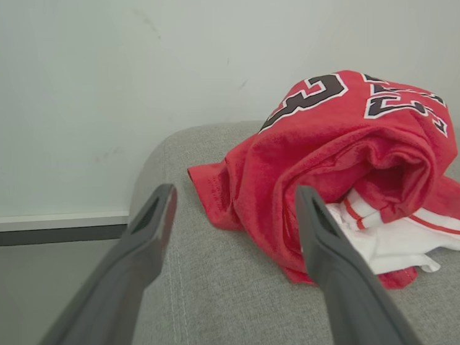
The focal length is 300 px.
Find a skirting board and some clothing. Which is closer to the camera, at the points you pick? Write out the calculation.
Skirting board: at (82, 219), depth ≈ 57.0 cm
Clothing: at (357, 133), depth ≈ 16.6 cm
Comparison: 16.6 < 57.0
Closer: clothing
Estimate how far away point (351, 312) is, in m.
0.066
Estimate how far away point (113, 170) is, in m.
0.539
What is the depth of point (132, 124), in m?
0.499
